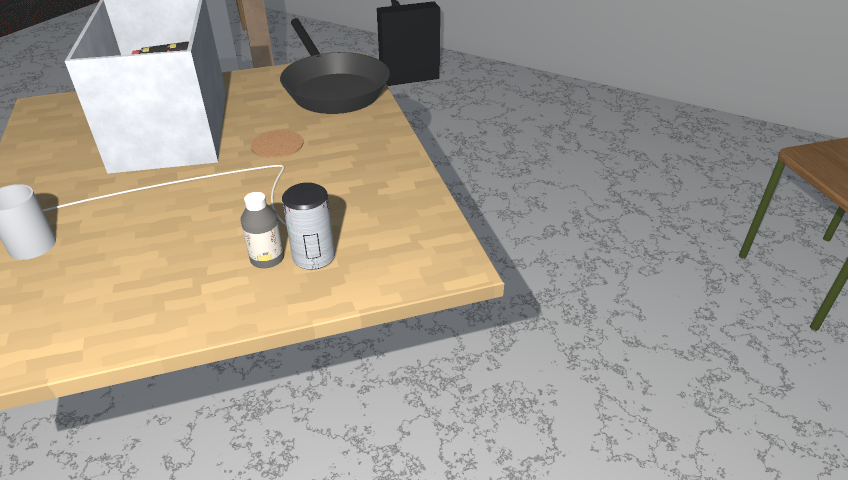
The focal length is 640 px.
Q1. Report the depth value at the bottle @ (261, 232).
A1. 0.94 m.

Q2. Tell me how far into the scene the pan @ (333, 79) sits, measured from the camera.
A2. 1.48 m.

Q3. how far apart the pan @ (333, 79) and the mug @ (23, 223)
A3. 0.73 m.

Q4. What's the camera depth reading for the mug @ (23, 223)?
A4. 0.97 m.

